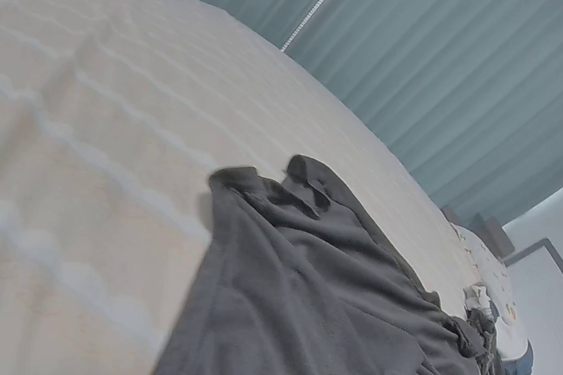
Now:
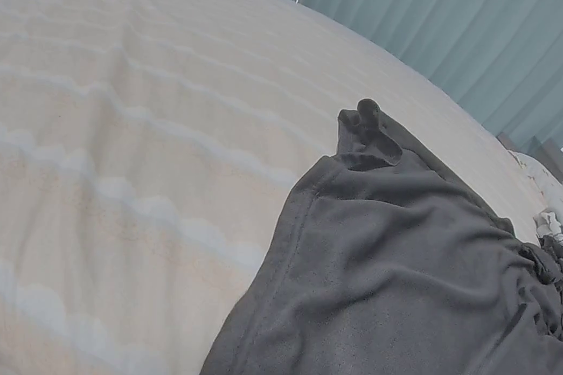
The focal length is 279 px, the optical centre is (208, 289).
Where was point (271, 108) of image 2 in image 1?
[209, 150]
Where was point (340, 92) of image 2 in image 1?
[290, 145]
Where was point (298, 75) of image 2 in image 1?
[253, 121]
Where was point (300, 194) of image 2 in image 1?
[207, 251]
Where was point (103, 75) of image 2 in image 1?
[40, 82]
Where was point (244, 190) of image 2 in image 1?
[145, 237]
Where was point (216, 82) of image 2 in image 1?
[160, 112]
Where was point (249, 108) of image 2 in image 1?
[184, 146]
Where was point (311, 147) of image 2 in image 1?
hidden
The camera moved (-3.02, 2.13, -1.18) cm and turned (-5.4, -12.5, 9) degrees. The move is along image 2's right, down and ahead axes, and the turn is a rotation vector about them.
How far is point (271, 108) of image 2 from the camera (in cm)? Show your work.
In image 1: (209, 150)
Lens distortion: too large to triangulate
Estimated depth ≈ 23.1 cm
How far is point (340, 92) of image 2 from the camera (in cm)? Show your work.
In image 1: (290, 145)
Lens distortion: too large to triangulate
Estimated depth ≈ 30.9 cm
